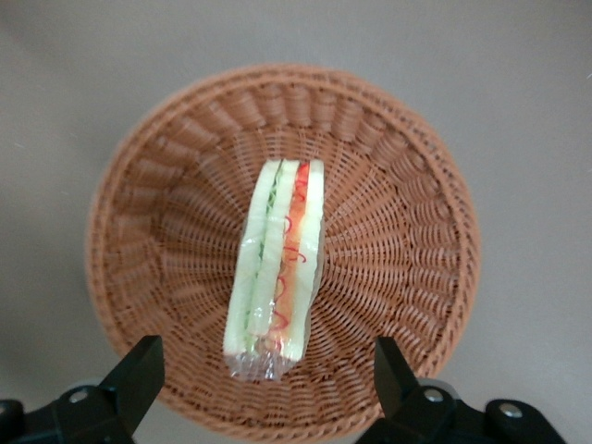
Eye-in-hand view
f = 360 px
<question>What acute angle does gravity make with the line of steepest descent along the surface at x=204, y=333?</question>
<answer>86°</answer>
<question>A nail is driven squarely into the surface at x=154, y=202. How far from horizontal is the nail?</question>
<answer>41°</answer>
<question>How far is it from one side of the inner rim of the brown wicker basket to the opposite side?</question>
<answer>27.3cm</answer>
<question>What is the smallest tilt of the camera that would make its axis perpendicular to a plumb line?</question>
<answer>81°</answer>
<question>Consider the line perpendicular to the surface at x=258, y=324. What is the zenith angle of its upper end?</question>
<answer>29°</answer>
